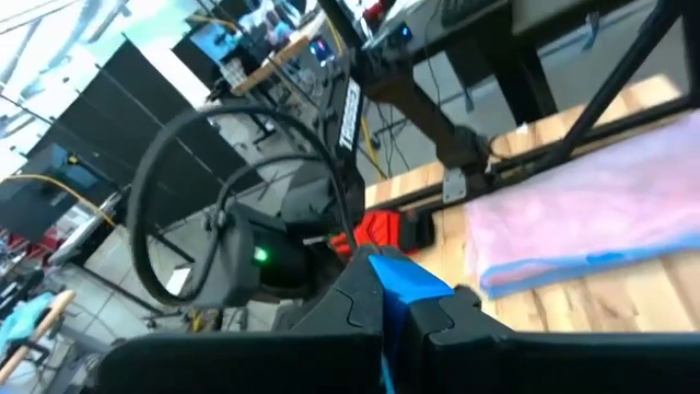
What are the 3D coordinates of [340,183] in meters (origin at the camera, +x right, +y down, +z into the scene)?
(-0.012, -0.016, 0.333)

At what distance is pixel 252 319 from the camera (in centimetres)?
236.2

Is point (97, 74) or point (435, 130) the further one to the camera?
point (97, 74)

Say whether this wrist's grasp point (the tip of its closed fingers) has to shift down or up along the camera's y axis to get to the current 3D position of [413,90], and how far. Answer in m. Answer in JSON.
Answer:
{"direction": "up", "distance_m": 0.178}

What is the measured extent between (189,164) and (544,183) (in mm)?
3456

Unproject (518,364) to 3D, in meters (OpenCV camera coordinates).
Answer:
(0.017, 0.017, 0.036)

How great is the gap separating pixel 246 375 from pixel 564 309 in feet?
1.887

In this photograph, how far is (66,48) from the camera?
11.382 ft

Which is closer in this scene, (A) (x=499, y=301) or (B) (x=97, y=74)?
(A) (x=499, y=301)

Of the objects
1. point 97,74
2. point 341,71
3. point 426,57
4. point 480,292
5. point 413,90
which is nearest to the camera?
point 341,71

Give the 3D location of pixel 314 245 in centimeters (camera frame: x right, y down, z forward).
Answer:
(-3.6, 4.1, 32.8)

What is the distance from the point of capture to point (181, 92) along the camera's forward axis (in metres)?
3.065

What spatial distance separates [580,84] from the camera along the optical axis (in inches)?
75.39

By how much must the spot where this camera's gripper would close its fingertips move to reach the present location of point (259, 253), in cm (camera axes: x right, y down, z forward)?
(-8.5, 2.3, 17.4)

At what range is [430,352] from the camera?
0.201 feet

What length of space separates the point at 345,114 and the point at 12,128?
4.035 m

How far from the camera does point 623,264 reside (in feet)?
1.605

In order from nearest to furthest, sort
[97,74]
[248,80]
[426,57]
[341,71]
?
[341,71] < [426,57] < [248,80] < [97,74]

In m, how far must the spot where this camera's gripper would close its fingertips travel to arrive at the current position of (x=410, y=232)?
0.630

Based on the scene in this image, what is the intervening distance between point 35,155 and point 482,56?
285.4 cm

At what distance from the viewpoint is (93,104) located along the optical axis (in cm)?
311.0

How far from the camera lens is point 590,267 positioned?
0.504 m

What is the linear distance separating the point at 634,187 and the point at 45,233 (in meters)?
3.056

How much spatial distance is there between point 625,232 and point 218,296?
1.791 feet

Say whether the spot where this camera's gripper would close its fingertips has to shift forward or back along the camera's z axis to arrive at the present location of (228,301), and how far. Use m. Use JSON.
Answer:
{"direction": "forward", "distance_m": 0.155}

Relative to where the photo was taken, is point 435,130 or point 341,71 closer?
point 341,71

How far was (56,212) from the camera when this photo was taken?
7.792 ft
